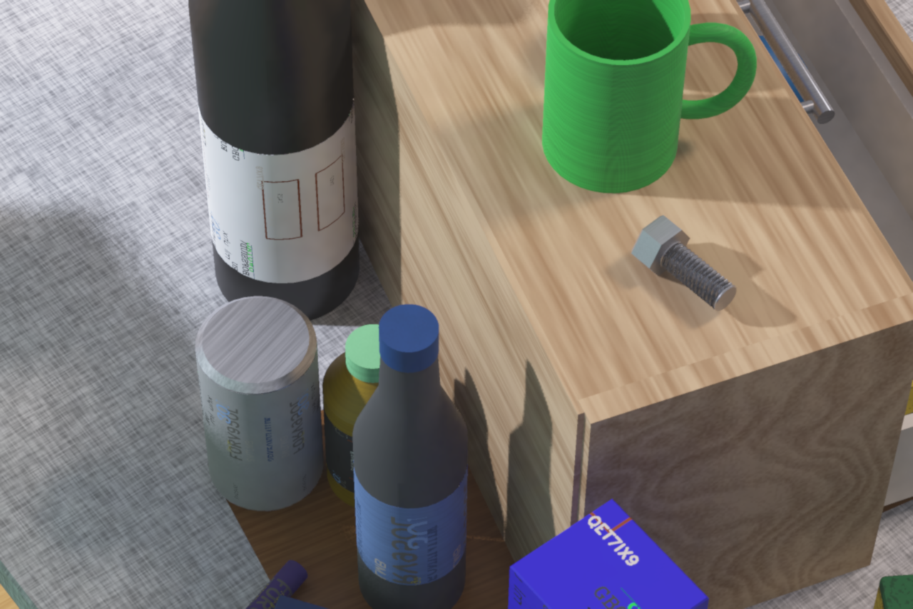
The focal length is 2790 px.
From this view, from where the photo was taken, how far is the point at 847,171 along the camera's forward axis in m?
1.720

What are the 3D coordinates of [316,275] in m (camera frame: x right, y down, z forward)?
(-0.082, -0.017, 1.638)

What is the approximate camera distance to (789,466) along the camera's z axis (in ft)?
4.743

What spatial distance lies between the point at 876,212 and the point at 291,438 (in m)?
0.406

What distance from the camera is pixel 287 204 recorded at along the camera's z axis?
1.579 m

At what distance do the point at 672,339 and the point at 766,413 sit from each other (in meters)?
0.066

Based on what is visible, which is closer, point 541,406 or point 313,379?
point 541,406

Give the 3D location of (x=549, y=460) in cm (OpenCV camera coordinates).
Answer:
(4.8, 8.0, 142.3)

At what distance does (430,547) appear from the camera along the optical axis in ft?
4.864

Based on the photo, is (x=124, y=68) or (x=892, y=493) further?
(x=124, y=68)

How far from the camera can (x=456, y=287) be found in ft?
4.939

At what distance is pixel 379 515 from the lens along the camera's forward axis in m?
1.463

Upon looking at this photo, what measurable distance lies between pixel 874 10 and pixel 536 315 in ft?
1.351

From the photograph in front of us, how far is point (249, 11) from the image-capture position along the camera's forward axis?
4.833 feet

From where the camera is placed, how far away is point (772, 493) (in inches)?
57.51

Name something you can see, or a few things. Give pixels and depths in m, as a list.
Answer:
- can (260, 402): 1.497 m
- bolt (682, 262): 1.380 m

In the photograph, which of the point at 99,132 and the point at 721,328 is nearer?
the point at 721,328

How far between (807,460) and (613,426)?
14.6cm
